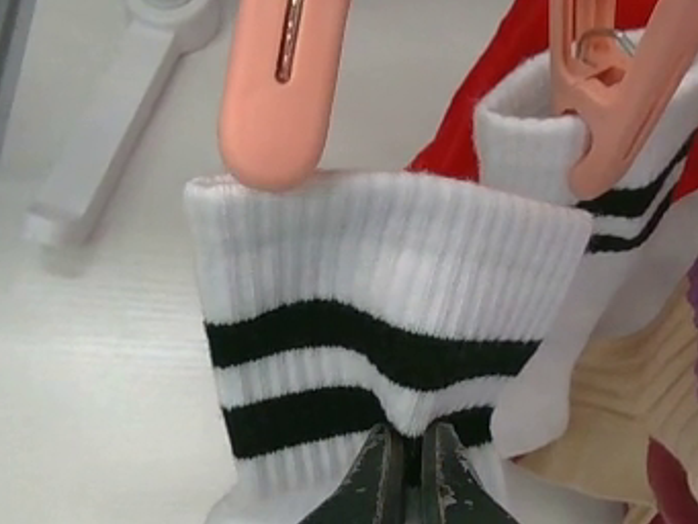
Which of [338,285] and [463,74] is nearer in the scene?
[338,285]

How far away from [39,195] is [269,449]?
14.68 inches

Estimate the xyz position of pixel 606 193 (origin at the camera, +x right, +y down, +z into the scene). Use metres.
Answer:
(0.054, -0.014, 0.165)

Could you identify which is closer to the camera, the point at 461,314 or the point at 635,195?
the point at 461,314

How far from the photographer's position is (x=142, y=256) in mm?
480

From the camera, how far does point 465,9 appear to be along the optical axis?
1.854 feet

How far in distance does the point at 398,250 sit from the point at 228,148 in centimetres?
3.1

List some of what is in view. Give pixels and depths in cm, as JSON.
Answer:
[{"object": "clip", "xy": [285, 46], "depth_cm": 11.3}]

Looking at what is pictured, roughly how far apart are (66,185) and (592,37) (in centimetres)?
38.9

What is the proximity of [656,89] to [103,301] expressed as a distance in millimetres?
381

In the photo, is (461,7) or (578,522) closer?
(578,522)

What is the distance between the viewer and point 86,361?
0.451 meters

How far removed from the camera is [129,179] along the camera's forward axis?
50.2 cm

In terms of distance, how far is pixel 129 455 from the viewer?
0.428m

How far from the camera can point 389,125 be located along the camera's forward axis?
0.520 meters

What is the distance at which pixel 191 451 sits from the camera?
1.407 feet

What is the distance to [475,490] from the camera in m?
0.106

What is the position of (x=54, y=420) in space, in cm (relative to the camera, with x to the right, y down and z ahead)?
(-15.5, 8.5, 43.7)
